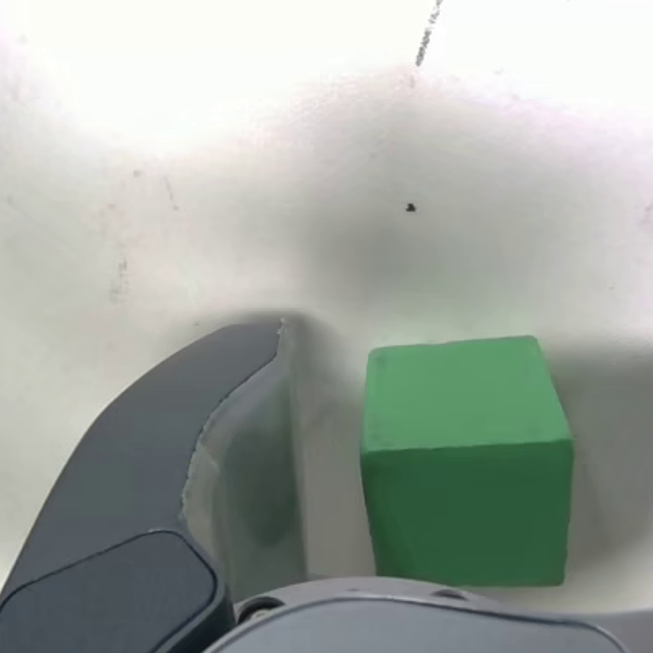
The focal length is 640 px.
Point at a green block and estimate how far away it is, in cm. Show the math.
Location: (469, 468)
Opposite edges: (362, 461), (572, 461)
Size in the image = 572 - 362 = 210 px
Actual size: about 3.7 cm
Depth = focal length * actual size / size in the image = 640 * 3.7 / 210 = 11.3 cm
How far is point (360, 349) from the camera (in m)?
0.157
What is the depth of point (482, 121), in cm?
12.6
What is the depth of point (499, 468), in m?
0.113
